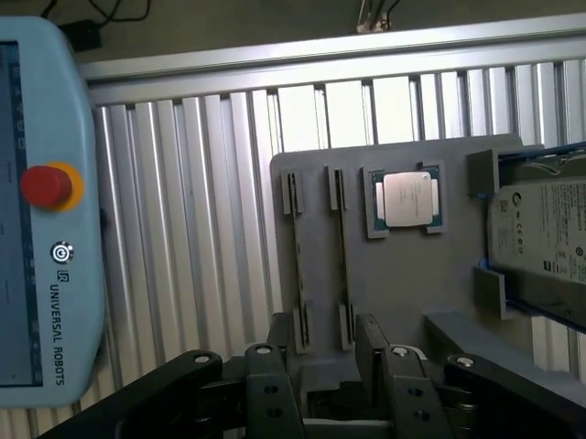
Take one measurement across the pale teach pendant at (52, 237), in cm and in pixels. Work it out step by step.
True size: about 29.0 cm
Opposite edges: (52, 24), (52, 407)
Size in pixels = 407 - 24 = 383 px
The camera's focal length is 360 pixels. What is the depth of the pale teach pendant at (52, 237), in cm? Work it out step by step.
Distance from the camera = focal length * true size / size in pixels = 360 * 29.0 / 383 = 27.3 cm
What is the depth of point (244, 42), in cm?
112.5
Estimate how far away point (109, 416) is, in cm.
7.6
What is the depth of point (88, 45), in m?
1.133
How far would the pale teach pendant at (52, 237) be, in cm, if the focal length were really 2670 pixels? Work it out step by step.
Distance from the camera = focal length * true size / size in pixels = 2670 * 29.0 / 383 = 202.2 cm
